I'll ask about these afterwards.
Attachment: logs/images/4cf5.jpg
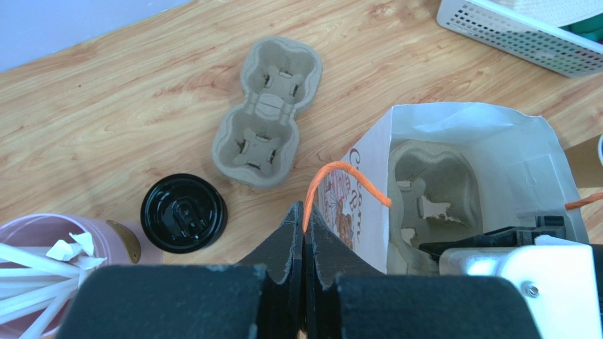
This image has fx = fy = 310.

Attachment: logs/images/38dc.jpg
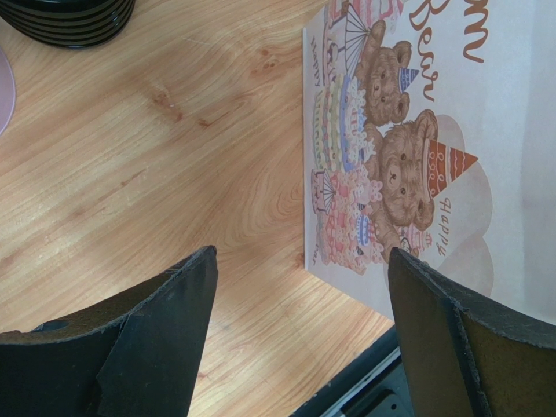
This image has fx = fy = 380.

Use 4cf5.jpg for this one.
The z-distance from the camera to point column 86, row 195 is seventeen inches.
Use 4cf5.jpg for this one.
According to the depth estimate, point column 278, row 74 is eighteen inches from the camera.
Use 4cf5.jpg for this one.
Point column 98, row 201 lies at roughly seventeen inches from the camera.
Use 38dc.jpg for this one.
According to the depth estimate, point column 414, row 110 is seven inches from the camera.
